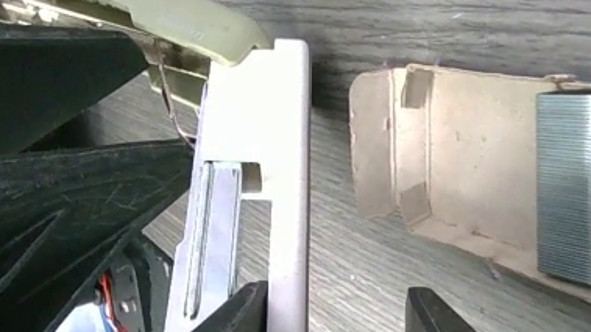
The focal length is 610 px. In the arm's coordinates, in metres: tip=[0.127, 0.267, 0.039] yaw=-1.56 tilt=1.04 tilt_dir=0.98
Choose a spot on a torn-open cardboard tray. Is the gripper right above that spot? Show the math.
Torn-open cardboard tray: at (443, 137)
Spot straight below the gripper: (338, 300)
Error right in the picture ≈ 0.004 m
Error up in the picture ≈ 0.037 m
Picture right, in the arm's axes = (cos(yaw), sin(yaw)) = (cos(-1.56), sin(-1.56)) = (0.011, -1.000)
Picture up, in the arm's axes = (-sin(yaw), cos(yaw)) = (1.000, 0.011)
Move = error right × picture right + error up × picture up = 0.004 × (0.011, -1.000) + 0.037 × (1.000, 0.011) = (0.037, -0.004) m
Goal = tip + move = (0.127, 0.267) + (0.037, -0.004) = (0.164, 0.263) m
Distance to move = √(0.037² + (-0.004)²) = 0.037 m
Lined up (within 0.02 m)? 0.037 ≥ 0.02, so no
